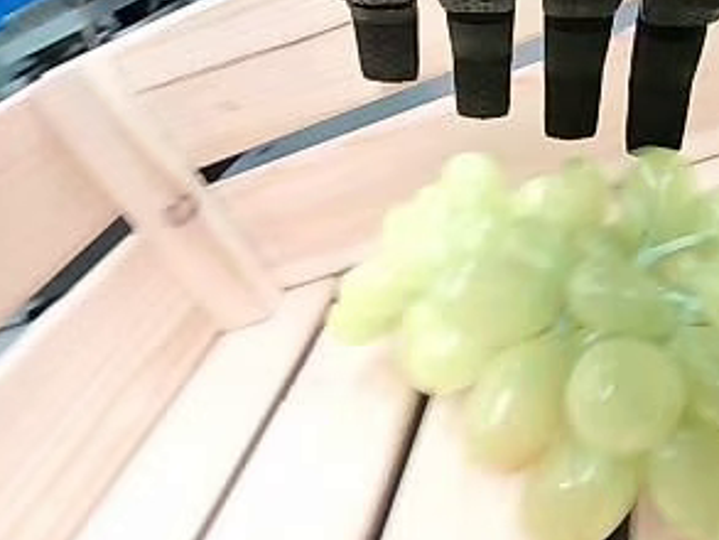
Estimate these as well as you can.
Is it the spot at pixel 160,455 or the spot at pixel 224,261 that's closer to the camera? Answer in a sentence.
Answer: That's the spot at pixel 160,455.
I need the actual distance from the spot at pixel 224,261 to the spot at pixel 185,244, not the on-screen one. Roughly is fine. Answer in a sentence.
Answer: They're about 19 millimetres apart.
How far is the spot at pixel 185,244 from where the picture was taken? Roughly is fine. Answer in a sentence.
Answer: Its depth is about 379 millimetres.
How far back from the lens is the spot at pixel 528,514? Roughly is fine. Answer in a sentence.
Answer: It's roughly 180 millimetres from the lens.
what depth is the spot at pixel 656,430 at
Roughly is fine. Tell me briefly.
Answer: Approximately 152 millimetres.
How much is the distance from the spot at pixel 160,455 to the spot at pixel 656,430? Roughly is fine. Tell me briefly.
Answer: ~226 millimetres
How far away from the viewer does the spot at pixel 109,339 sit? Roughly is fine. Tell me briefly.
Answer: Estimated at 349 millimetres.
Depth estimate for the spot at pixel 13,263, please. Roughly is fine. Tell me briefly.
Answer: About 335 millimetres from the camera.
